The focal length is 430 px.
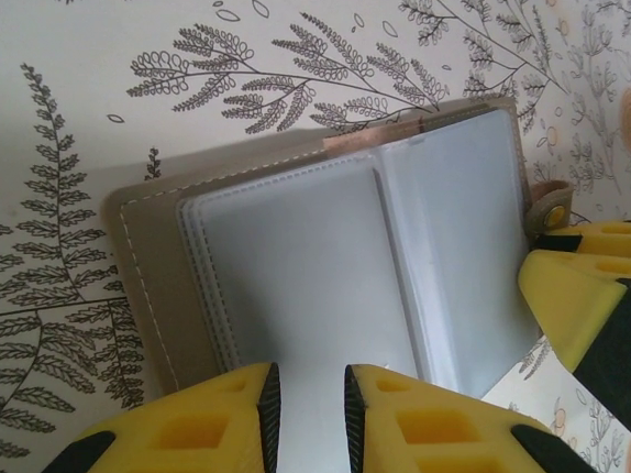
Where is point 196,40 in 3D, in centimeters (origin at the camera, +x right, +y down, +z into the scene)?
(-2.9, -4.7, 10.1)

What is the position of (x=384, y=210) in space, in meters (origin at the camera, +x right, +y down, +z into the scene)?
(0.020, -0.008, 0.125)

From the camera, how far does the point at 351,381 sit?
0.273 ft

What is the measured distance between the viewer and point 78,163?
0.09m

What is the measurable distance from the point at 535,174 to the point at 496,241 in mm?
50

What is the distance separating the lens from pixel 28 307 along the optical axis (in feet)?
0.27

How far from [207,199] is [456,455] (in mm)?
70

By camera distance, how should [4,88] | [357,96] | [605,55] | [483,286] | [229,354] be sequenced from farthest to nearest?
[605,55]
[483,286]
[357,96]
[229,354]
[4,88]

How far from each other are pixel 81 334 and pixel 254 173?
2.13 inches

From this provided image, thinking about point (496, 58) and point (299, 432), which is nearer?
point (299, 432)

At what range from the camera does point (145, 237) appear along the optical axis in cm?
9.5

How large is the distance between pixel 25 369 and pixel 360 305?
0.08 metres

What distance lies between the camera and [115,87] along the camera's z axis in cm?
9.1

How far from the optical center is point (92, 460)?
2.21 inches

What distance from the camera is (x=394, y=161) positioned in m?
0.13

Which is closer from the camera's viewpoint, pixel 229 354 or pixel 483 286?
pixel 229 354

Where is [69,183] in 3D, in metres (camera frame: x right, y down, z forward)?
(-0.051, -0.011, 0.086)

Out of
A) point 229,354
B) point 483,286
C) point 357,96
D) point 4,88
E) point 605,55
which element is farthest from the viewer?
point 605,55

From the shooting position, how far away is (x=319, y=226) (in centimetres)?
11.2

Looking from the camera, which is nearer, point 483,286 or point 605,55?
point 483,286

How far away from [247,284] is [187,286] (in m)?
0.01

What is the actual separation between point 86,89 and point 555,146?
0.20 metres

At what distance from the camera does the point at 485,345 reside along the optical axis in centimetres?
16.2
